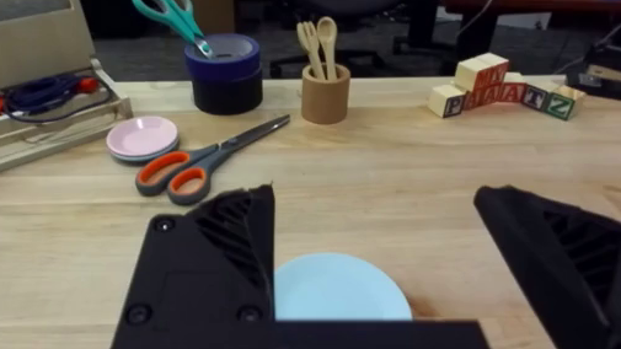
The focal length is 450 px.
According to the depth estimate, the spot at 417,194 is 46.0 centimetres from the camera.
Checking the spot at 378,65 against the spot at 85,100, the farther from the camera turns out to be the spot at 378,65.
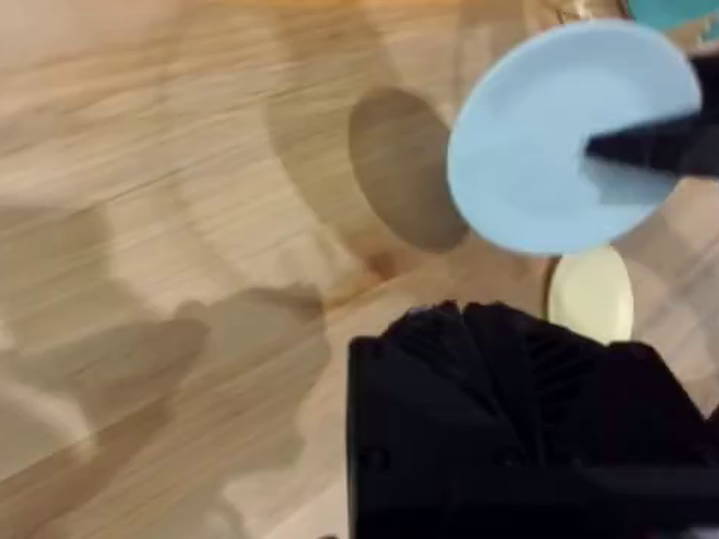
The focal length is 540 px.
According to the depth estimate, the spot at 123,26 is 24.7 centimetres from the camera.
